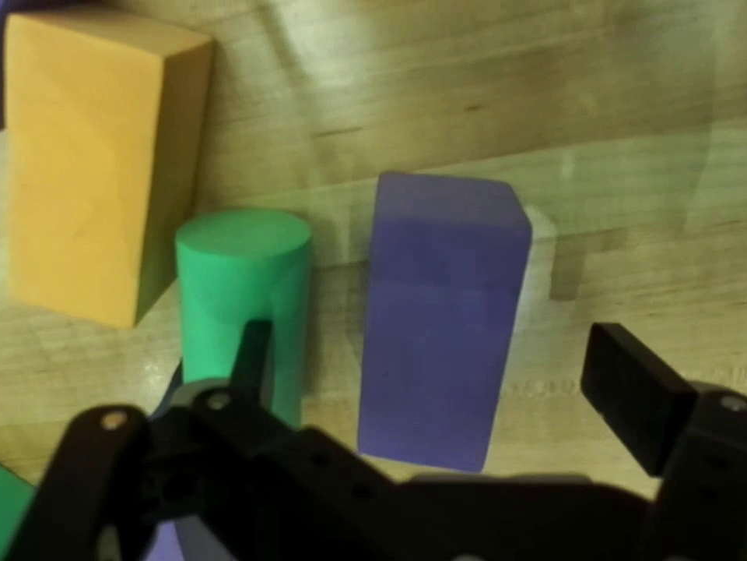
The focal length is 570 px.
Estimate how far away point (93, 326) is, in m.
0.205
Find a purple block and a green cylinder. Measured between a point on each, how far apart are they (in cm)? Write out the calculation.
Purple block: pixel (443, 318), depth ≈ 13.7 cm
Green cylinder: pixel (244, 281), depth ≈ 14.5 cm
Offset in the image plane ≈ 5.0 cm
Depth offset = 14.5 - 13.7 = 0.8 cm
Total distance = sqrt(offset in the image plane^2 + depth offset^2) = sqrt(5.0^2 + 0.8^2) = 5.1 cm
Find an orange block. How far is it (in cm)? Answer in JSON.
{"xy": [85, 163], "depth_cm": 13.8}
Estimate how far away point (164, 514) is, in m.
0.112
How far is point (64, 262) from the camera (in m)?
0.150
